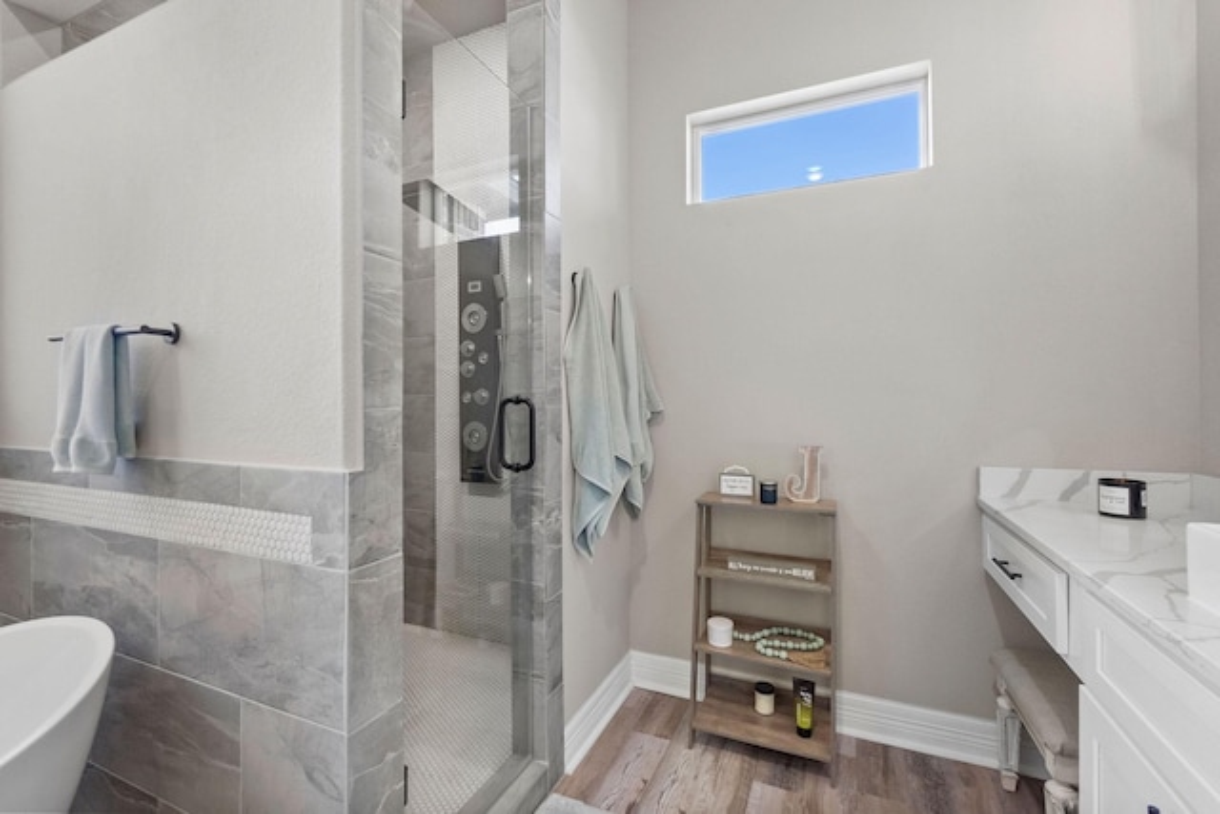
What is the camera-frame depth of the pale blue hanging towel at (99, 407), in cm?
122.7
